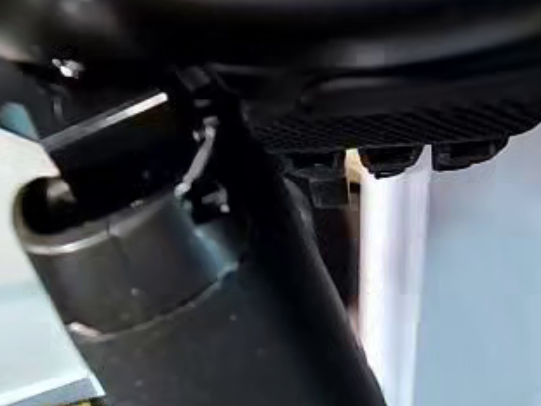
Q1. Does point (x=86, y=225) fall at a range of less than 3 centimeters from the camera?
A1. Nope

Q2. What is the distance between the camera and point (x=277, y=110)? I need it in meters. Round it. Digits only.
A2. 0.07

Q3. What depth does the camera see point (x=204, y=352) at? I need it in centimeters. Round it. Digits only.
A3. 7

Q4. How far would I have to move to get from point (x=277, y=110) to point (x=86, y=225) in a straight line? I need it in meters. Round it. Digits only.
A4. 0.03

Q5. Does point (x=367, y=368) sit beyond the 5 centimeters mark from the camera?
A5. Yep

